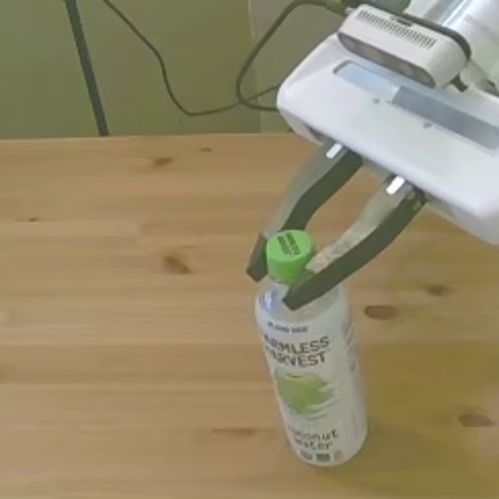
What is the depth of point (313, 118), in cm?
53.6
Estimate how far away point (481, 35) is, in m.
0.49
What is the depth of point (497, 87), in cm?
49.2
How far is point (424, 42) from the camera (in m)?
0.51
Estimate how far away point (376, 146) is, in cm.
49.8
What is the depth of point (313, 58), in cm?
56.0
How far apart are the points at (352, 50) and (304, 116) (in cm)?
5.7
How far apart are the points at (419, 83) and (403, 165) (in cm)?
6.4
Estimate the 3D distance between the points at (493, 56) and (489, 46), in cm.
0.7
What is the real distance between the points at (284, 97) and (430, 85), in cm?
10.8
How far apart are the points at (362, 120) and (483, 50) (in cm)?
8.8
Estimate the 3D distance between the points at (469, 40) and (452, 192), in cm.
9.8
